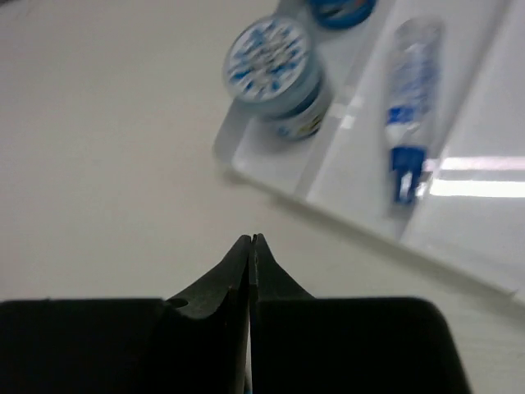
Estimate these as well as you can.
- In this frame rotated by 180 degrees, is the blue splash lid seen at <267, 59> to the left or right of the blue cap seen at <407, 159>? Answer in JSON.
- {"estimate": "right"}
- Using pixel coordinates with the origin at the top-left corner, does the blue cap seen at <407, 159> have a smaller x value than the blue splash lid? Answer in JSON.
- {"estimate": "no"}
